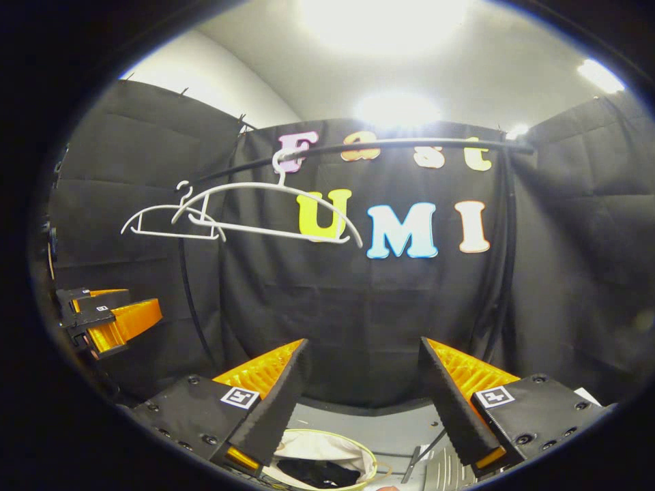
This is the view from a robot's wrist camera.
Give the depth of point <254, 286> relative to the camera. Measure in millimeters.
Roughly 1132 millimeters from the viewpoint.

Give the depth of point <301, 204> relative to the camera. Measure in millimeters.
Roughly 1171 millimeters from the viewpoint.

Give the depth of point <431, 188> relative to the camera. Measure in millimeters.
Roughly 988 millimeters from the viewpoint.

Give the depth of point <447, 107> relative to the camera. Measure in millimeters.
Roughly 2009 millimeters from the viewpoint.

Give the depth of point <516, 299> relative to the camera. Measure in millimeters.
Roughly 663 millimeters from the viewpoint.

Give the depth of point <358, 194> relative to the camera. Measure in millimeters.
Roughly 1096 millimeters from the viewpoint.

